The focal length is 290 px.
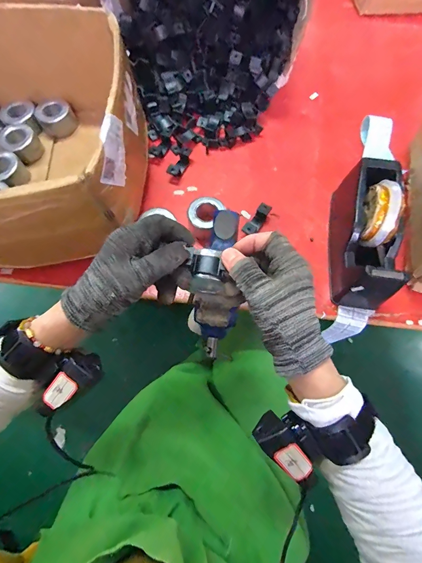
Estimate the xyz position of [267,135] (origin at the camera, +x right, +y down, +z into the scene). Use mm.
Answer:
(110, -284, 566)

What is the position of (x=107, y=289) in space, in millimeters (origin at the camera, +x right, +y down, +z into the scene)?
(-89, 7, 252)

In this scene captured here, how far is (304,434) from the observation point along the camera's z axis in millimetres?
259

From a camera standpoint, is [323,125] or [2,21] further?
[323,125]

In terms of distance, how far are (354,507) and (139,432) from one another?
1.124 feet

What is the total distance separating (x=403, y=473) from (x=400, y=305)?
26.2 centimetres

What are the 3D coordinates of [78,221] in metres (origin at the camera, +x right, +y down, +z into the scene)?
(-0.173, -0.079, 0.382)

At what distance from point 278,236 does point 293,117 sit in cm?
42.7

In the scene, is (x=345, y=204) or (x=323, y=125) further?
(x=323, y=125)

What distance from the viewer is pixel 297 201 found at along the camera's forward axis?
0.52 m

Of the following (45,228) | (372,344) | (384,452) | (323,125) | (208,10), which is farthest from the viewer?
(372,344)

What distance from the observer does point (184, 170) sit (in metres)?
0.53

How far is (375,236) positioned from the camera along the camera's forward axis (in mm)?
391

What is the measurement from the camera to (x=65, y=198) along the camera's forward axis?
1.108 ft

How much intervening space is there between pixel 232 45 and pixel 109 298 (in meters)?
0.52

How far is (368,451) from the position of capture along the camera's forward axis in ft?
0.78

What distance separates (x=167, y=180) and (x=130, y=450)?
0.46 metres

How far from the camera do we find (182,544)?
301mm

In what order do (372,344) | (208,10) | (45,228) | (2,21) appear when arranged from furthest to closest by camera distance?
(372,344), (208,10), (2,21), (45,228)

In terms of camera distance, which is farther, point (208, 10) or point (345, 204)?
point (208, 10)

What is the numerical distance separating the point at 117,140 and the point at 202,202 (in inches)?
6.09

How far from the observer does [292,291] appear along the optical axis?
0.818 feet

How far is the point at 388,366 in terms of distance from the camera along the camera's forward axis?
1.35m
